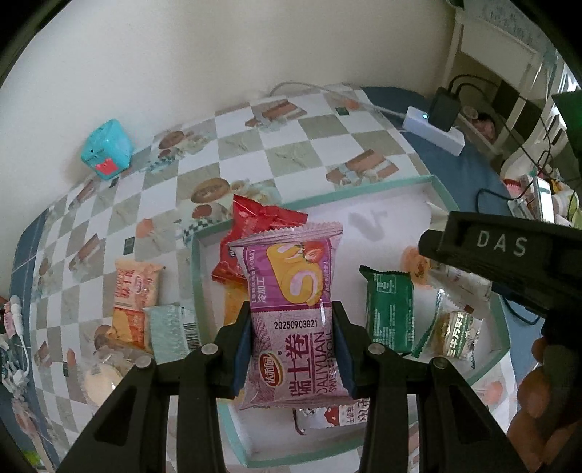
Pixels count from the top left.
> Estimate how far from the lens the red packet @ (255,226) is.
It's roughly 17.9 cm from the lens.
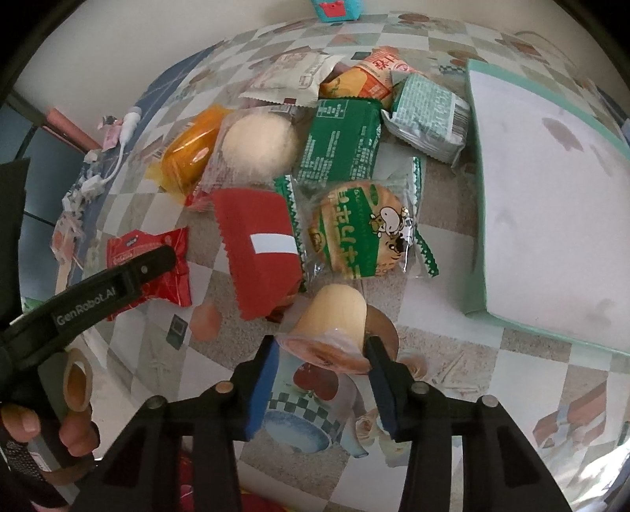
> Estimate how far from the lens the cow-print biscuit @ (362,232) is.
It's roughly 11.5 cm from the lens.
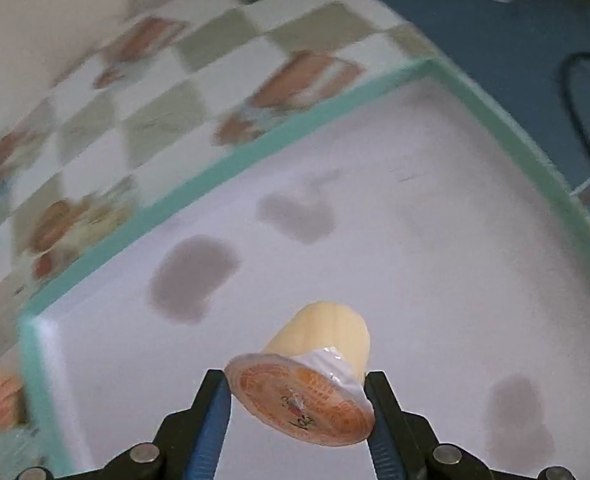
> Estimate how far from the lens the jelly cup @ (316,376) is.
It's roughly 9.0 cm from the lens.
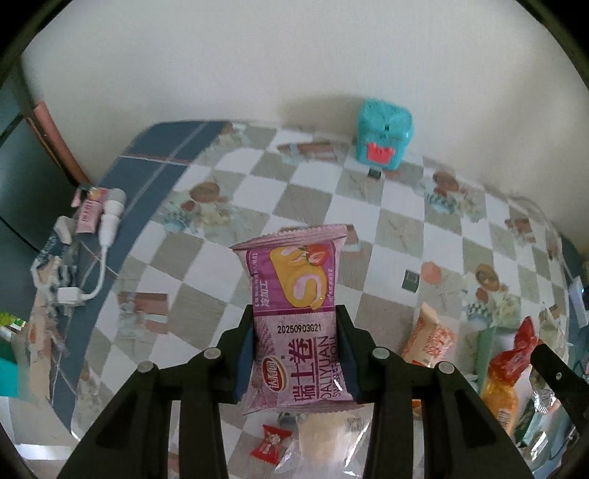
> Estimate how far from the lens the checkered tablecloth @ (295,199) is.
It's roughly 29.7 cm from the lens.
